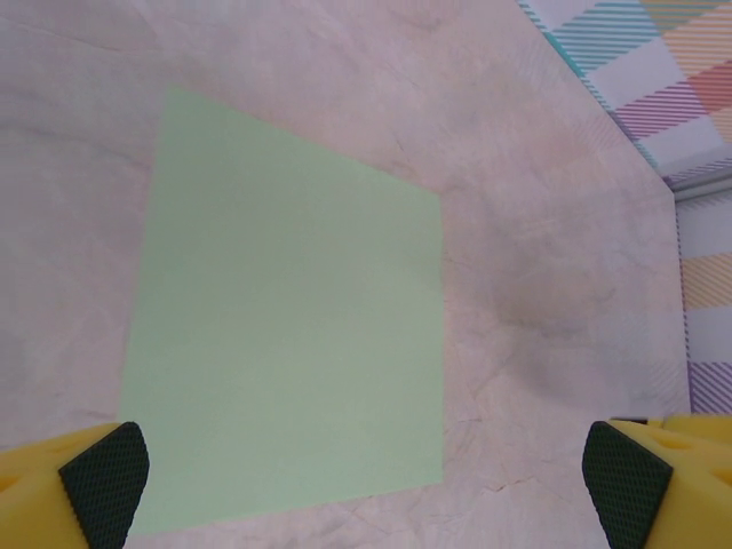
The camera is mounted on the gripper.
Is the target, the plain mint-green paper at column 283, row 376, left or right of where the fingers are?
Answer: Left
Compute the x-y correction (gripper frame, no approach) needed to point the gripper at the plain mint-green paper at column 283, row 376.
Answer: 1.5in to the left, 2.9in down
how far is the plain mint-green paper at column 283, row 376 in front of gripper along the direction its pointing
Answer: 4.5in
